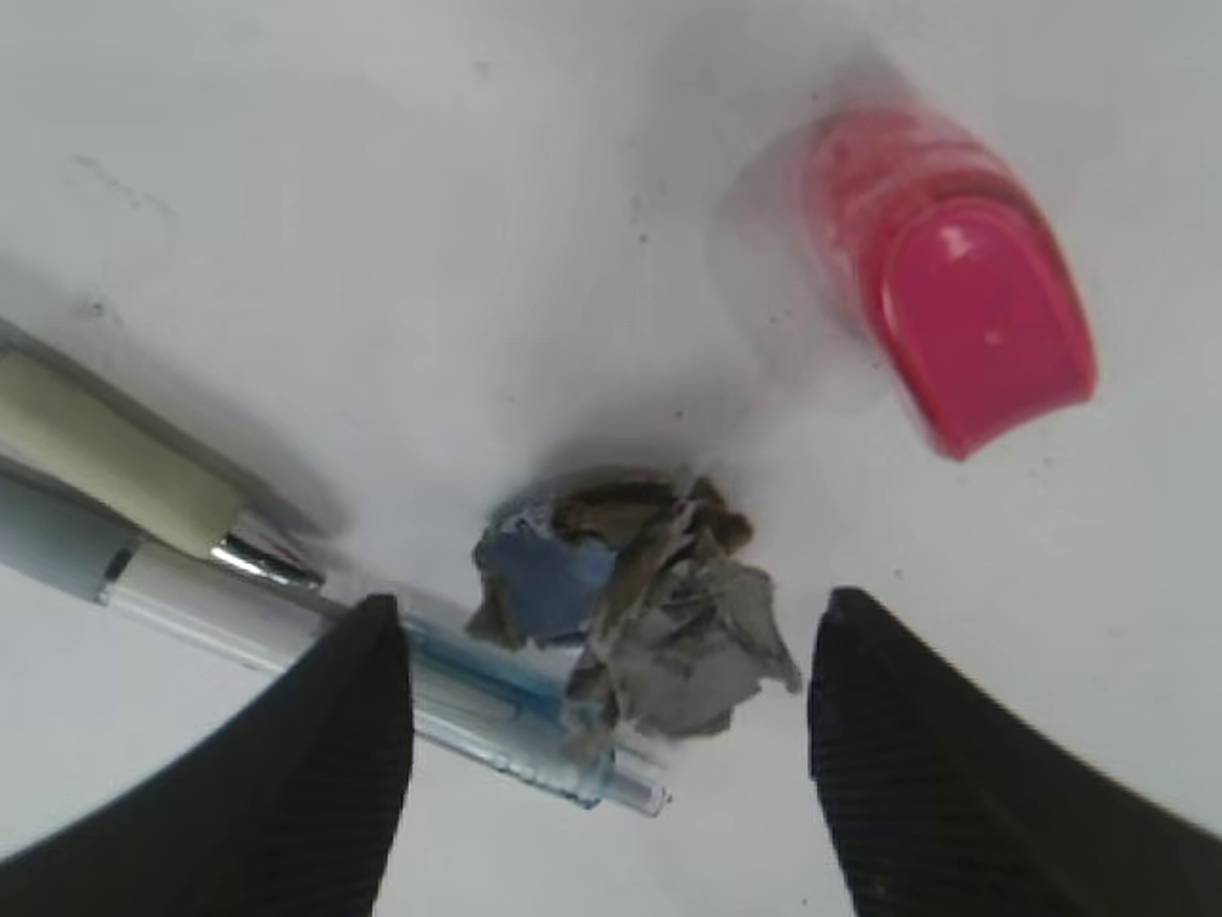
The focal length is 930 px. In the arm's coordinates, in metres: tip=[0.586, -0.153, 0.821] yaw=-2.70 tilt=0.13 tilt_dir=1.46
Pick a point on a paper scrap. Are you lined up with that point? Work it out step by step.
Paper scrap: pixel (629, 600)
Where the gripper would land: (606, 618)
Offset right in the picture ≈ 0.003 m
Offset up in the picture ≈ 0.003 m
Picture right, in the arm's axes = (cos(yaw), sin(yaw)) = (cos(-2.70), sin(-2.70)) = (-0.904, -0.427)
Picture up, in the arm's axes = (-sin(yaw), cos(yaw)) = (0.427, -0.904)
Move = offset right * picture right + offset up * picture up = 0.003 * (-0.904, -0.427) + 0.003 * (0.427, -0.904) = (-0.001, -0.004) m
New position = tip + move = (0.586, -0.153) + (-0.001, -0.004) = (0.585, -0.157) m
Distance to move = sqrt((-0.001)^2 + (-0.004)^2) = 0.004 m
Lined up (within 0.02 m)? 0.004 < 0.02, so yes
